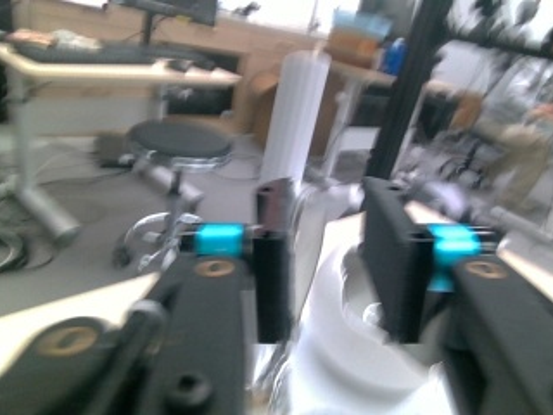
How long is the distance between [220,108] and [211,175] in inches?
31.67

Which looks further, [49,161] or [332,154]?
[332,154]

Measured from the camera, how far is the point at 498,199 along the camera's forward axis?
2.87 m

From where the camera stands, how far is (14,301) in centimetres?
113.1

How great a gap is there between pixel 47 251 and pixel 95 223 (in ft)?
0.75

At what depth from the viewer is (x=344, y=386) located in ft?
1.01

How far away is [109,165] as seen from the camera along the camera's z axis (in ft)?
6.57

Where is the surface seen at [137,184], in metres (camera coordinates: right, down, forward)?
(-0.688, -0.116, 1.898)

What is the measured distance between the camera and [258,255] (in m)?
0.08

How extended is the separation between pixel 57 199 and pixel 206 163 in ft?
3.00

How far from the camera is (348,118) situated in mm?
2312

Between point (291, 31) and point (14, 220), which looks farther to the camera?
point (291, 31)

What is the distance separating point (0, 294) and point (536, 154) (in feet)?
10.79

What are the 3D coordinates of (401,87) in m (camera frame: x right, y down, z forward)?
(0.438, -0.419, 1.286)

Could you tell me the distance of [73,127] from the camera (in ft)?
5.29

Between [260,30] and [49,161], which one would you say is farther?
[260,30]

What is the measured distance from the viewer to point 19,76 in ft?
4.45
